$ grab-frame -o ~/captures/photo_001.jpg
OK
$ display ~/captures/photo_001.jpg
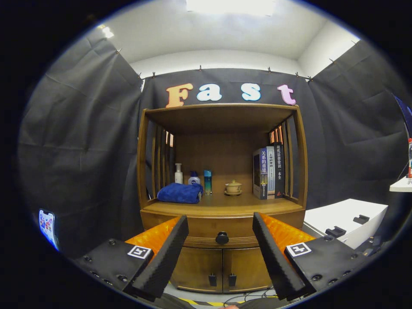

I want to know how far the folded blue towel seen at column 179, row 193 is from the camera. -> about 548 millimeters
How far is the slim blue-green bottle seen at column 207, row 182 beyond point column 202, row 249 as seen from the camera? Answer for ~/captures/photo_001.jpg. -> about 371 millimeters
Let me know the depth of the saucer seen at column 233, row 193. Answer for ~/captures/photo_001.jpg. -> about 662 millimeters
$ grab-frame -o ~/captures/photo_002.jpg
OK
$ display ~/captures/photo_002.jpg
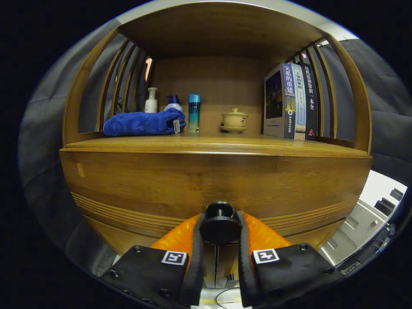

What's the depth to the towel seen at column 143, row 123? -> about 261 millimeters
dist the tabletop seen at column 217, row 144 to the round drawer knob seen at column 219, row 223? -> about 90 millimeters
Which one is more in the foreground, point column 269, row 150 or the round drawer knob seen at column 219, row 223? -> the round drawer knob seen at column 219, row 223
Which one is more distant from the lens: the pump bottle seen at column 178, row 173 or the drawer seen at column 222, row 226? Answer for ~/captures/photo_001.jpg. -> the pump bottle
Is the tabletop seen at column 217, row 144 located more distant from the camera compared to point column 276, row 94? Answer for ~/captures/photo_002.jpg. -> nope
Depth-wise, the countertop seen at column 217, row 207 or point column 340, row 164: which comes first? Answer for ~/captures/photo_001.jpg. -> the countertop seen at column 217, row 207
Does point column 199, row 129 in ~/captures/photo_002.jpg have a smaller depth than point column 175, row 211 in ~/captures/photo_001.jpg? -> nope
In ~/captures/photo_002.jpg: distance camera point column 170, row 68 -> about 471 millimeters
